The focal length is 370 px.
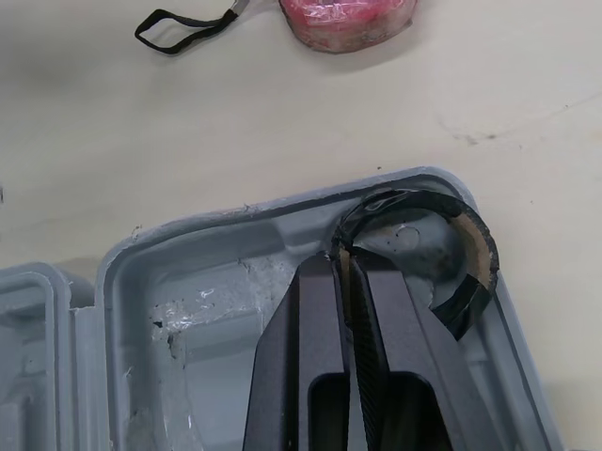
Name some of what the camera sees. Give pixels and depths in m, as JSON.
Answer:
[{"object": "tape roll", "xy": [476, 251], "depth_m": 0.090}]

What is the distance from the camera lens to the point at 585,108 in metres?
0.131

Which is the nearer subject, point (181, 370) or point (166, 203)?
point (181, 370)

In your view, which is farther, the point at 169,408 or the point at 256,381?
the point at 169,408

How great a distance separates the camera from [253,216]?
11.6 cm

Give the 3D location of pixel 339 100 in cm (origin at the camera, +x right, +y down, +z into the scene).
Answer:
(1.4, -5.1, 14.7)

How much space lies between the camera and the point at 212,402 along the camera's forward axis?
11.5 cm

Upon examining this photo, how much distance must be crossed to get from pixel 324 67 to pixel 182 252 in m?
0.093

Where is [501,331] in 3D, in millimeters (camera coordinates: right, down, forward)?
(54, 28, 100)

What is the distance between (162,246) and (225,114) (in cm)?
6.3

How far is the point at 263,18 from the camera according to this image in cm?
16.2

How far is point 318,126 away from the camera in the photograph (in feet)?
0.476

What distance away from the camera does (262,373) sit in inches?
2.45

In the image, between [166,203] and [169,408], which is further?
[166,203]

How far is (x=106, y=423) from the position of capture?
11.0 centimetres

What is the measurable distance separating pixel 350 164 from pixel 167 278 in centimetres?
7.7

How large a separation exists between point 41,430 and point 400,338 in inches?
4.87

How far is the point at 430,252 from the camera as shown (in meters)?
0.115
